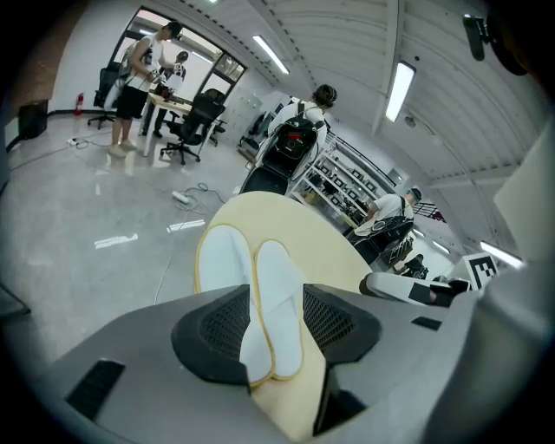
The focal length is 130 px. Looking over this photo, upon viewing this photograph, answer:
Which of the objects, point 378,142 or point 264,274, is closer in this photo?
point 264,274

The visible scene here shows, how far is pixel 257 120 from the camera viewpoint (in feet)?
13.55

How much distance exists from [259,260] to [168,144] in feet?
8.62

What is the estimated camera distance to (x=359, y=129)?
9.285 feet

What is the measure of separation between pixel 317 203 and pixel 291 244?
3.46 metres

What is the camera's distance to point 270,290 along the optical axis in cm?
22.3

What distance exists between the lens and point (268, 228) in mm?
398

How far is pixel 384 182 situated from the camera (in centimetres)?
241.8

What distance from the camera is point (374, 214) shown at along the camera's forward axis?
127.4cm

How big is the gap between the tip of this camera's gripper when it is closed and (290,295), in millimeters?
154

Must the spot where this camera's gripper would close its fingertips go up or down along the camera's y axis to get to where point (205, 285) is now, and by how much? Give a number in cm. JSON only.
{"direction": "down", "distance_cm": 3.9}

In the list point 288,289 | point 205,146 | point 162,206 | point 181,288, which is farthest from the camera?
point 205,146

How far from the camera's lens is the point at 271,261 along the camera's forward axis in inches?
10.88

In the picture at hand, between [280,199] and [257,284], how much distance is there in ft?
1.61

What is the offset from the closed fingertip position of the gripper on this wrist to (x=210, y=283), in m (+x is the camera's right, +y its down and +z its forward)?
(-0.110, 0.038, 0.063)

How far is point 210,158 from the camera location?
2343 mm

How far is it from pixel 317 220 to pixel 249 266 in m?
0.63

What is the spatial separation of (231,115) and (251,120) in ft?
2.84

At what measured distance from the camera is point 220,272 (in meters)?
0.19

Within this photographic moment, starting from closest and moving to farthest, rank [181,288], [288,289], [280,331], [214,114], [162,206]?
[280,331]
[288,289]
[181,288]
[162,206]
[214,114]

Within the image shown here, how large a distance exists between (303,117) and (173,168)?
1718mm

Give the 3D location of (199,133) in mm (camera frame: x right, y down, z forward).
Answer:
(-1139, -1278, 1491)

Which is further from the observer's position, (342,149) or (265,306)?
(342,149)

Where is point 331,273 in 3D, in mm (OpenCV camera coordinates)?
(190, 185, 436)

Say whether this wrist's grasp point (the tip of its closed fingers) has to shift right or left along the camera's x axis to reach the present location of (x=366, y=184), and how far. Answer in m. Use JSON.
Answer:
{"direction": "right", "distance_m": 2.015}

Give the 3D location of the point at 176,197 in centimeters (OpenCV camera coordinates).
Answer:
(-102.6, -25.2, 111.0)

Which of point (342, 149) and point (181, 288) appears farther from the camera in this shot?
point (342, 149)
